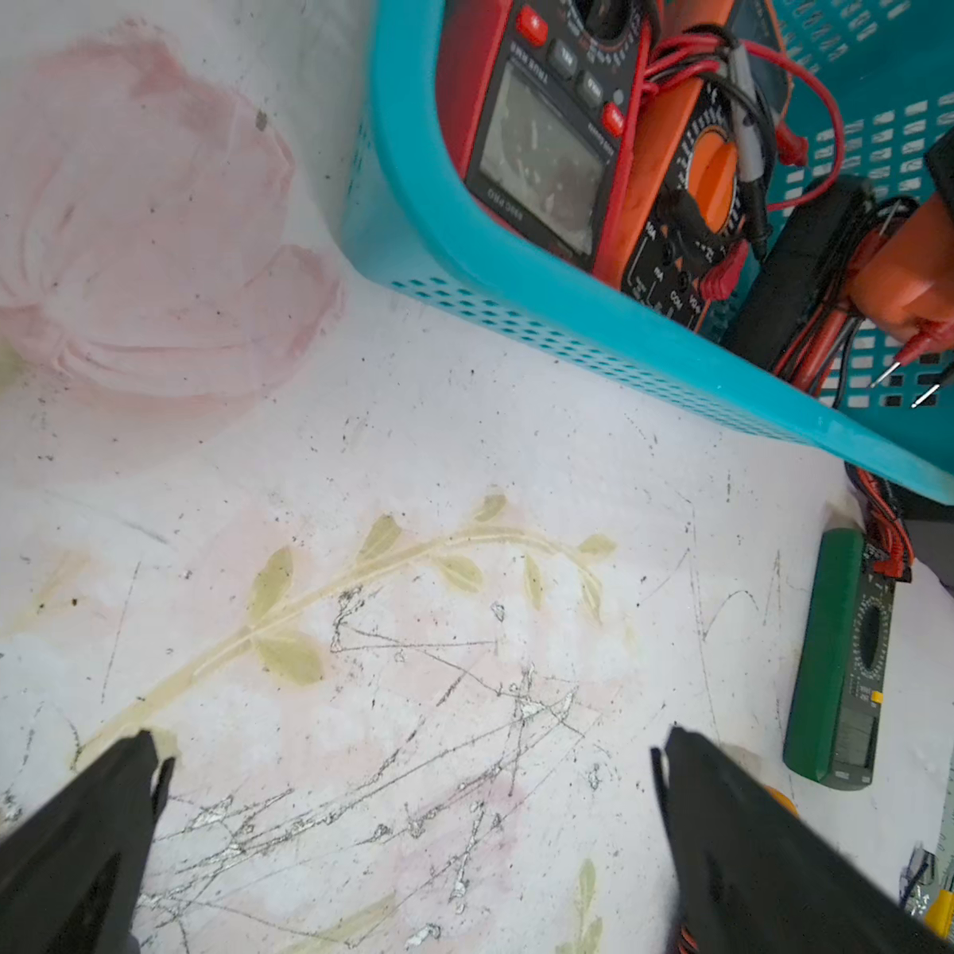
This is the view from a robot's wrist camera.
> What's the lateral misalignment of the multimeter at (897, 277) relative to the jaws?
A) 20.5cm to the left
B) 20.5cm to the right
B) 20.5cm to the right
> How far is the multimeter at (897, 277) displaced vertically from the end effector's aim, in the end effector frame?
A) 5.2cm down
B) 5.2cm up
B) 5.2cm up
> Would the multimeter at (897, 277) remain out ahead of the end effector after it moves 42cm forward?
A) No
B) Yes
A) No
